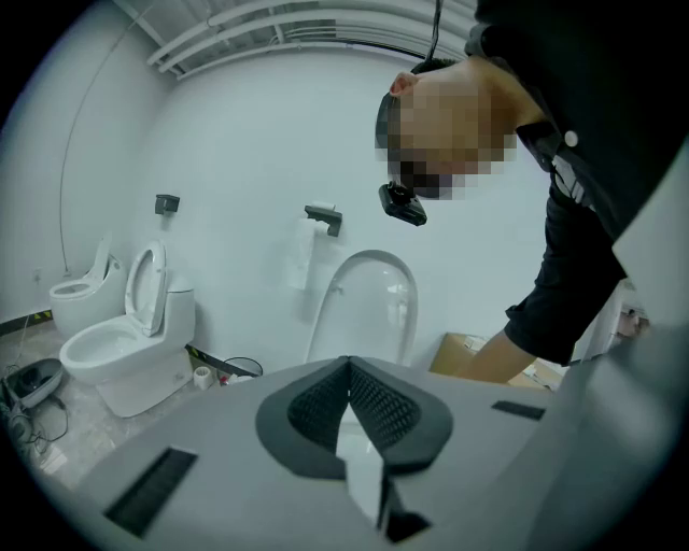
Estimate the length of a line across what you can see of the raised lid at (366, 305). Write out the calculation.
Real size ≈ 35.4 cm
Edges: (322, 304), (416, 308)
Size in pixels = √((416 - 322)² + (308 - 304)²) = 94 px
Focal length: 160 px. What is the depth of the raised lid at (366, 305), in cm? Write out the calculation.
Depth = focal length · real size / size in pixels = 160 · 35.4 / 94 = 60.3 cm
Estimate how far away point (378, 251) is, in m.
0.581
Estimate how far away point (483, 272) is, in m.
0.772
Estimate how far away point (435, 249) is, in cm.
76.4
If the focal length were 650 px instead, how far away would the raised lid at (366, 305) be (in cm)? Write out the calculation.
Depth = focal length · real size / size in pixels = 650 · 35.4 / 94 = 244.8 cm
